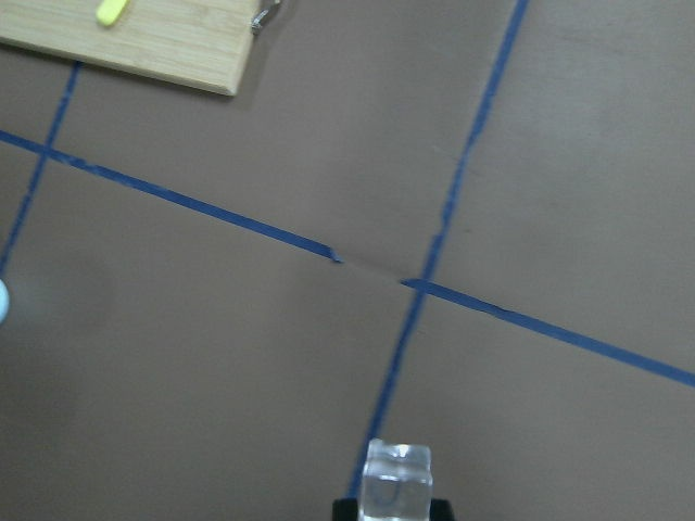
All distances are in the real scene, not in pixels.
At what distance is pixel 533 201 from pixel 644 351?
0.147 m

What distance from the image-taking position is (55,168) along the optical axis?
0.497 m

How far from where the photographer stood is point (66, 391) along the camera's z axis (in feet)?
1.542

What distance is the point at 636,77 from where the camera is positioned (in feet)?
1.379

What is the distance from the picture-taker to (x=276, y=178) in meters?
0.460

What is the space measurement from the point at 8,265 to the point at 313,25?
0.378 m

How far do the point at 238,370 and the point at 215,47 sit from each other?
0.981ft

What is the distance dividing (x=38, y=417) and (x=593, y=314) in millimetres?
505

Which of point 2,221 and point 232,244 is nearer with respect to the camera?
point 232,244

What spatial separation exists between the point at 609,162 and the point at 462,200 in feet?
0.406

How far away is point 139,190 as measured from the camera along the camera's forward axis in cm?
48.0

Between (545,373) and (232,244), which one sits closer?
(545,373)

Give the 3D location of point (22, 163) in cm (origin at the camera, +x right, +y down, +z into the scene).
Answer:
(-32.9, -9.6, 50.4)

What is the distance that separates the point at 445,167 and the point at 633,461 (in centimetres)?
27.9

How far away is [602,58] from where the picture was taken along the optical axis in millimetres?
426

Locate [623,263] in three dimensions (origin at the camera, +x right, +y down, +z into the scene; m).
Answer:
(0.223, 0.004, 0.406)

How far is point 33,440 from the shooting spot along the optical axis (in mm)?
470

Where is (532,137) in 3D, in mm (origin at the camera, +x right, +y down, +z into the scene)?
(157, -104, 428)

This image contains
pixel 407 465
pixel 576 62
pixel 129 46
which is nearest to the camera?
pixel 407 465

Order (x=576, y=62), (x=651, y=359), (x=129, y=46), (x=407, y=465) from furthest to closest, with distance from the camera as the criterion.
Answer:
(x=129, y=46) → (x=576, y=62) → (x=651, y=359) → (x=407, y=465)

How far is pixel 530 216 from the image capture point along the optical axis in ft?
1.383

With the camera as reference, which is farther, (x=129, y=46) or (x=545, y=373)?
(x=129, y=46)

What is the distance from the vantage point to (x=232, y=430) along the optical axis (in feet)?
1.447
